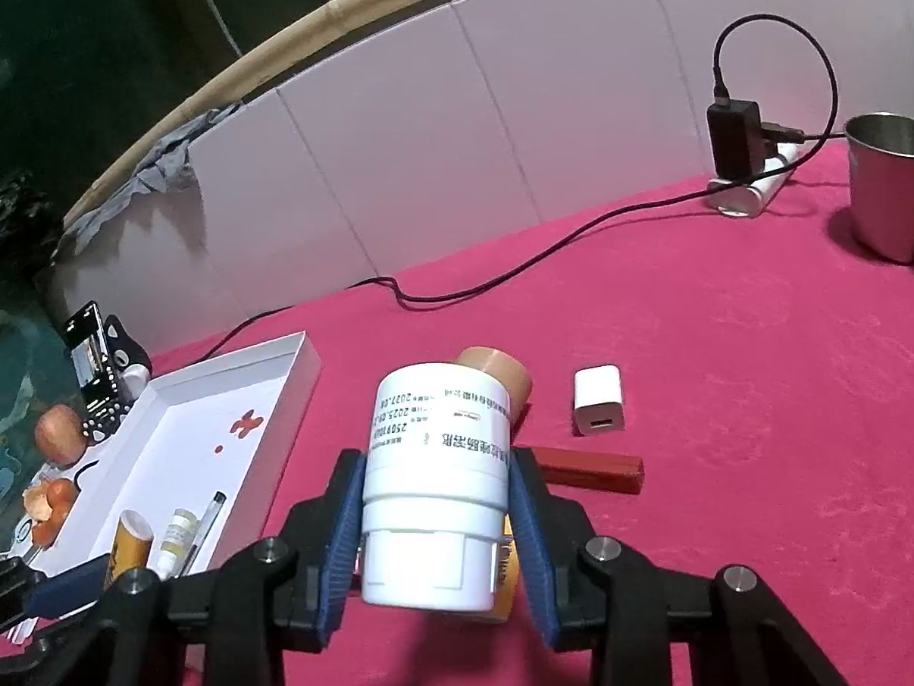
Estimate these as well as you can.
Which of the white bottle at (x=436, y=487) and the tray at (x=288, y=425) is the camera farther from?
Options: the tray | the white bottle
the tray
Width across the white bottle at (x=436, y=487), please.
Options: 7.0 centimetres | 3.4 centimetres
3.4 centimetres
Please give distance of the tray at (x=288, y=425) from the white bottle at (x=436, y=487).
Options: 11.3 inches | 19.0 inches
11.3 inches
